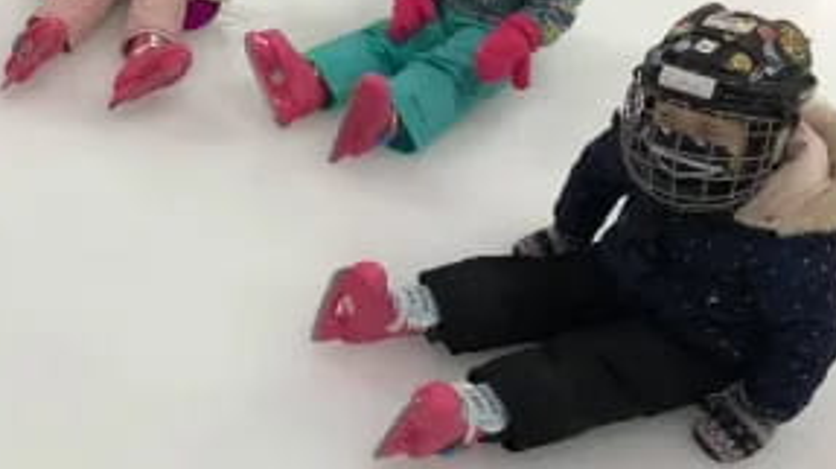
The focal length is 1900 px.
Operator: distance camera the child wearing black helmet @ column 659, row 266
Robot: In this image, the depth of the child wearing black helmet @ column 659, row 266 is roughly 8.3 feet.
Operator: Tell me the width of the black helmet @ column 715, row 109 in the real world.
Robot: To fit around the black helmet @ column 715, row 109, the fingers should spread 0.7 feet.
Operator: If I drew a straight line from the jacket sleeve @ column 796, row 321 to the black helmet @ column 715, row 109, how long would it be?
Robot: The distance from the jacket sleeve @ column 796, row 321 to the black helmet @ column 715, row 109 is 1.1 feet.
